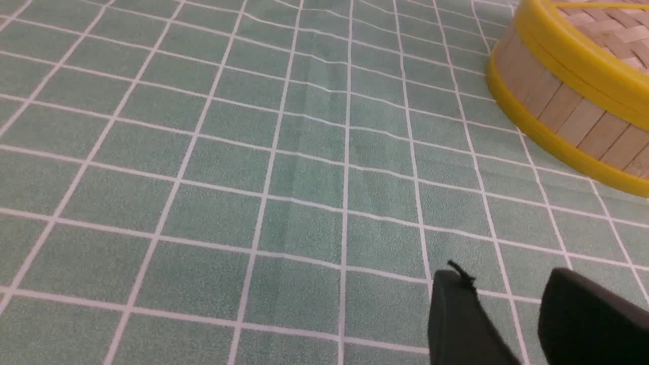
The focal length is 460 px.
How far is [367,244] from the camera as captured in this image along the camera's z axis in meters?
0.26

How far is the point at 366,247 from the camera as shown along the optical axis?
256mm

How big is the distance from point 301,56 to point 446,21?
194 mm

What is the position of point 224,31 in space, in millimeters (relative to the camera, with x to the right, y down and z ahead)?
(-82, -126, 367)

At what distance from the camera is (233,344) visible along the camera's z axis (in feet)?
0.66

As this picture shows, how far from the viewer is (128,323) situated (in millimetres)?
197

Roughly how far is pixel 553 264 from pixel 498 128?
0.13 m

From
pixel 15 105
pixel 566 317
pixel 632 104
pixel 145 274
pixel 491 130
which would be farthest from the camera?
pixel 491 130

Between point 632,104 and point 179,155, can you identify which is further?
point 632,104

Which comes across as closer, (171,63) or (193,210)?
(193,210)

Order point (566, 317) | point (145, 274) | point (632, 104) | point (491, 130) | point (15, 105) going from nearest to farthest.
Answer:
point (566, 317)
point (145, 274)
point (15, 105)
point (632, 104)
point (491, 130)

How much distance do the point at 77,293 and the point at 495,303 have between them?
0.21m

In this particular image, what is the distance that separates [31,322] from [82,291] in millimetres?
22

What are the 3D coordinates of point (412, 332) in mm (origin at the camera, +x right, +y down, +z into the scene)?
(43, 72, 228)

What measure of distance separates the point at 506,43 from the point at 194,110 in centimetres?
26.2

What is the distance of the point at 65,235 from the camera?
217mm

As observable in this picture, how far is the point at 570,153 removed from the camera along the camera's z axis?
0.35 metres

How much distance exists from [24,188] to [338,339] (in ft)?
0.56

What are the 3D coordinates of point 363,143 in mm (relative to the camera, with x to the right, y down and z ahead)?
(25, -31, 316)

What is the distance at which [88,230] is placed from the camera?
222 mm

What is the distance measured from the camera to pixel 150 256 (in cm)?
22.1

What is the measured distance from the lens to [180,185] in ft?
0.83

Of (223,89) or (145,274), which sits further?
(223,89)
